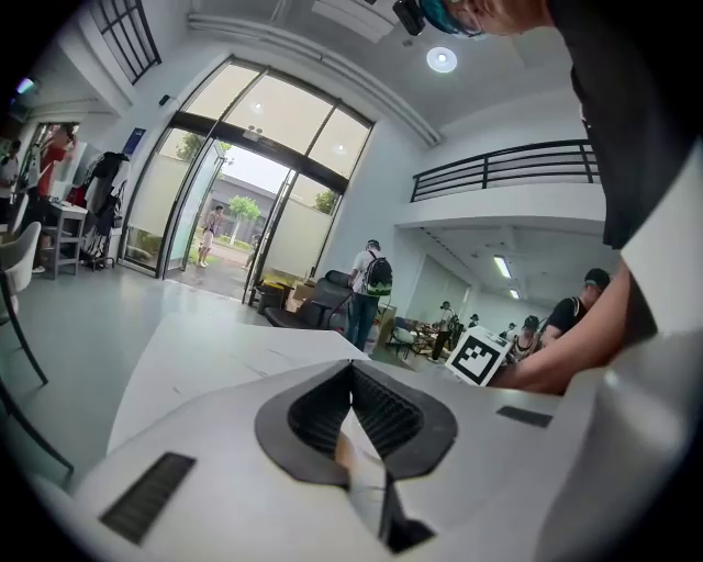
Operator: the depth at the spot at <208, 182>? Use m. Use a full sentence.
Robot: The distance between the lens and the spot at <208, 182> is 2.221 m.
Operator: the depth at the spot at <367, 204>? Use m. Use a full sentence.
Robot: The distance between the lens and the spot at <367, 204> is 2.930 m.
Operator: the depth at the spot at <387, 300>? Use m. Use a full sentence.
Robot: The distance between the lens and the spot at <387, 300> is 3.536 m.
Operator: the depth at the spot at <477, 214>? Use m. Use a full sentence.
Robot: The distance between the lens and the spot at <477, 214> is 1.850 m.
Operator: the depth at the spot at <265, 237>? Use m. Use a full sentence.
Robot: The distance between the lens and the spot at <265, 237> is 2.487 m.
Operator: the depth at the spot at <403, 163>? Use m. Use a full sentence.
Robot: The distance between the lens and the spot at <403, 163> is 3.072 m.
